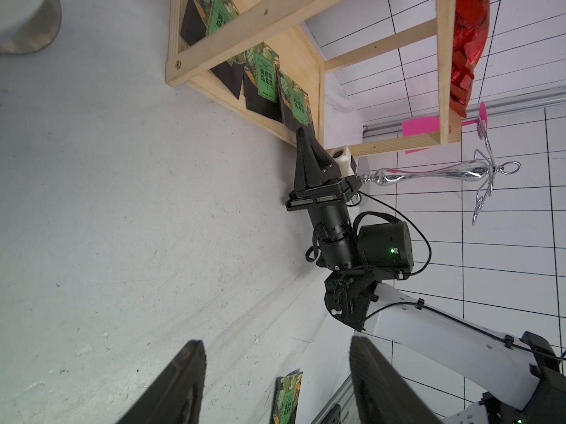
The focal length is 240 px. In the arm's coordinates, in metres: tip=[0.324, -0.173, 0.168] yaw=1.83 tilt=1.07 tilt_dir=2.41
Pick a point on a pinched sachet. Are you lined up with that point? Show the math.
Pinched sachet: at (298, 102)
Where the gripper would land if it went straight down: (102, 290)
Gap right in the image ≈ 0.253 m
Gap up in the image ≈ 0.222 m
Image right, in the arm's axes = (cos(yaw), sin(yaw)) = (cos(1.83), sin(1.83)) = (-0.256, 0.967)
Image up, in the arm's axes = (-sin(yaw), cos(yaw)) = (-0.967, -0.256)
Move = gap right × image right + gap up × image up = 0.253 × (-0.256, 0.967) + 0.222 × (-0.967, -0.256) = (-0.279, 0.188) m
Target = tip + move = (0.324, -0.173) + (-0.279, 0.188) = (0.045, 0.015) m
Length of the move = √((-0.279)² + 0.188²) = 0.336 m
Lined up (within 0.02 m)? 0.336 ≥ 0.02, so no
